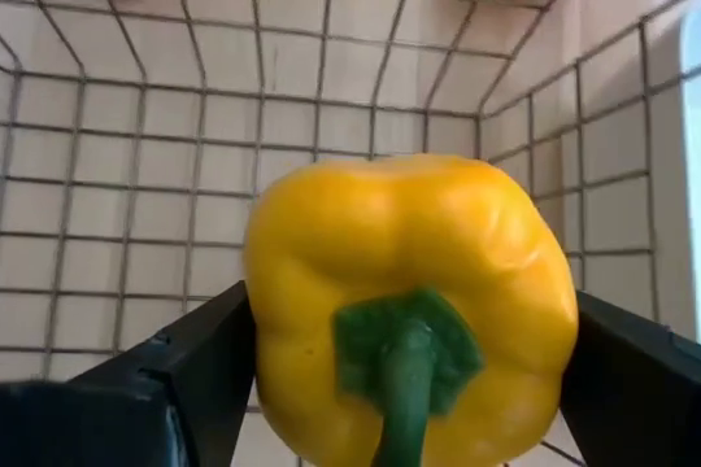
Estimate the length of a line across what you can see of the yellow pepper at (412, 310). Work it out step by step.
Real size ≈ 6.5 cm
Opposite edges: (252, 310), (577, 310)
Size in the image = 577 - 252 = 325 px
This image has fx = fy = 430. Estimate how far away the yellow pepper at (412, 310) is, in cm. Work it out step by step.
Depth = focal length · real size / size in the image = 430 · 6.5 / 325 = 8.6 cm
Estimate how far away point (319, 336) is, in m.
0.084
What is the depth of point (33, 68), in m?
0.198
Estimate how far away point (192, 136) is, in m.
0.204
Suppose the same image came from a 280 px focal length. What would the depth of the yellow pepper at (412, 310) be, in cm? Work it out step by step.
Depth = focal length · real size / size in the image = 280 · 6.5 / 325 = 5.6 cm
